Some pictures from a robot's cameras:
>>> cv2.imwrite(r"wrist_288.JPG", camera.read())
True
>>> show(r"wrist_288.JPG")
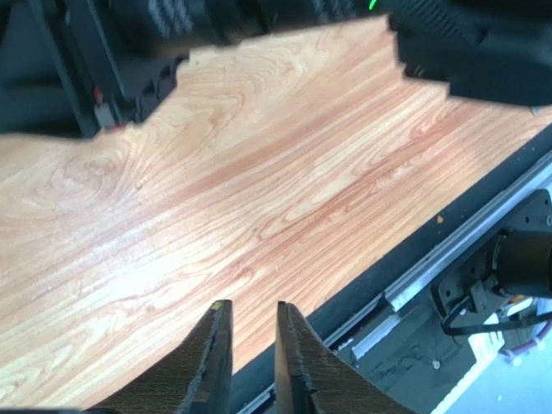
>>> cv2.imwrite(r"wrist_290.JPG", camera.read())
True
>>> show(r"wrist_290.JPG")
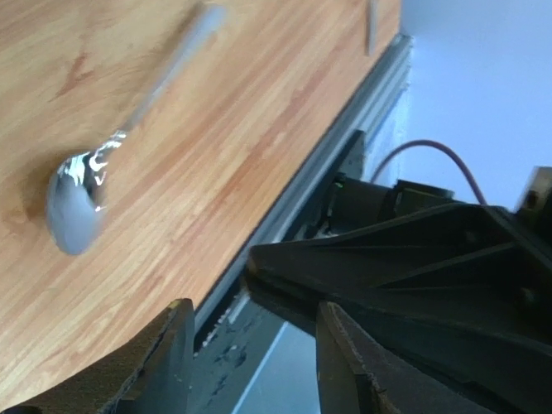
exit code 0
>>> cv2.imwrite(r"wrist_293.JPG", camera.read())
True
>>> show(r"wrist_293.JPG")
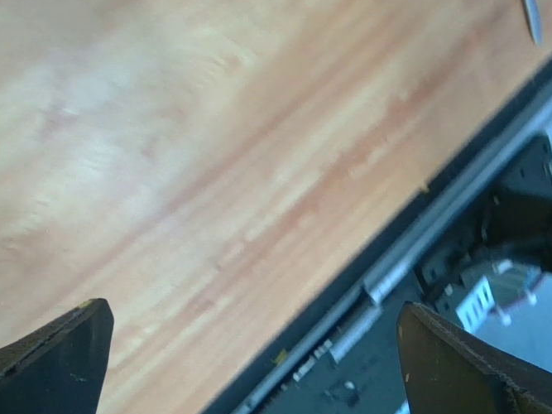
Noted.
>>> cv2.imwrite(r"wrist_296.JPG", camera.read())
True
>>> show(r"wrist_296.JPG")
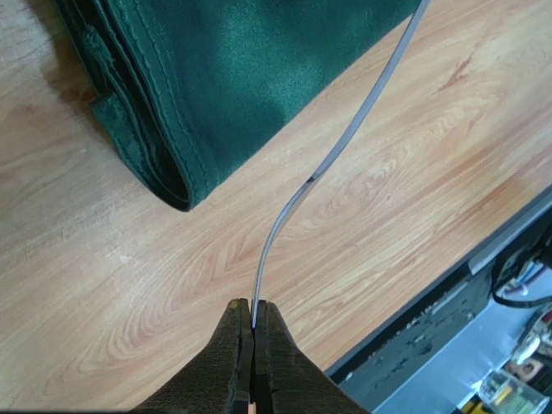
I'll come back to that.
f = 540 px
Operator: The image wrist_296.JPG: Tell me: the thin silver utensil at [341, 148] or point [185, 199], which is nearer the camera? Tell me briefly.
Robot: Point [185, 199], I think.
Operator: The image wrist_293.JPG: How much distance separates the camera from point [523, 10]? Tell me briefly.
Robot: Maybe 488 millimeters.
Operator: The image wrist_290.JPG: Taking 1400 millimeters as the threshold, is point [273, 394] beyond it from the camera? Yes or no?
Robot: no
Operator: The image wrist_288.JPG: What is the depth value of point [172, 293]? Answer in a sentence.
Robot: Its depth is about 343 millimeters.
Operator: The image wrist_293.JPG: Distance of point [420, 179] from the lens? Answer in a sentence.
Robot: Point [420, 179] sits about 443 millimeters away.
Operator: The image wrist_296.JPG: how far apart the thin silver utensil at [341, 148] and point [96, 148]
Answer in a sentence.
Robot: The distance is about 112 millimeters.
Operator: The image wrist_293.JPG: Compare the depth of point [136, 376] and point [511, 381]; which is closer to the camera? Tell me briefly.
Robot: Point [511, 381], I think.
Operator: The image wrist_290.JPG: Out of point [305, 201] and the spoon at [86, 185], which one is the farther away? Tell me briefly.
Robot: Point [305, 201].
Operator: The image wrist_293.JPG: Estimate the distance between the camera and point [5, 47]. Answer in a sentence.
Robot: I'd estimate 254 millimeters.
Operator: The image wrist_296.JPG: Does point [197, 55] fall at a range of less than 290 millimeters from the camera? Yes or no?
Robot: yes
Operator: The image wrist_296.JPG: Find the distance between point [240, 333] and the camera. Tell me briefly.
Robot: Approximately 114 millimeters.
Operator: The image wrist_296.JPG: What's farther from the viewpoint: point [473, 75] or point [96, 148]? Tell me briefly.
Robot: Point [473, 75], by depth.
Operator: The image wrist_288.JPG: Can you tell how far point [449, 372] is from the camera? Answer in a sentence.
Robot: It's 494 millimeters away.
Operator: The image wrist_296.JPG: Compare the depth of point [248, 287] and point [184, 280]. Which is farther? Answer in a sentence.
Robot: It would be point [248, 287].
